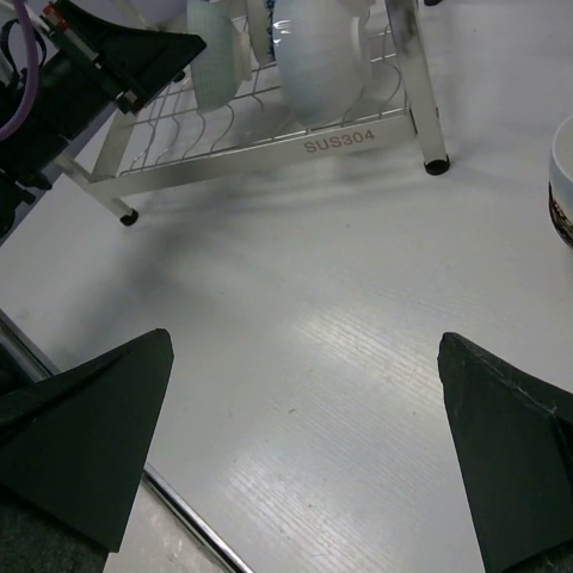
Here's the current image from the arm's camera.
[request] fingertips—the white bowl near (x=321, y=38) distance?
(1) 18.6 cm
(2) 32.4 cm
[reply] (2) 32.4 cm
